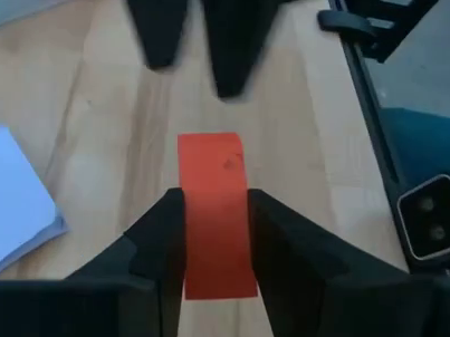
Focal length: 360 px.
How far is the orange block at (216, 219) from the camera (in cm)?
10.3
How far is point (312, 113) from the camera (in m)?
0.286
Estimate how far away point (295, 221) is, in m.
0.082
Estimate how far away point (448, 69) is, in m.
1.651
